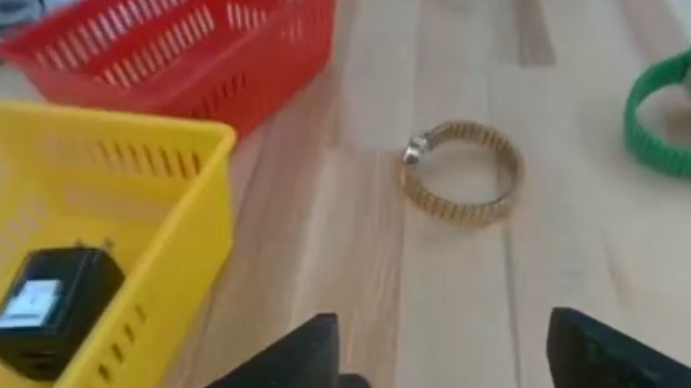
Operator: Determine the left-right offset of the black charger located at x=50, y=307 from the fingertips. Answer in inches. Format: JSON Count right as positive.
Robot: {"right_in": -5.0}
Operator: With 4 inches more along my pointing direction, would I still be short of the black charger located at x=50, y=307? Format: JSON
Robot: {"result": false}
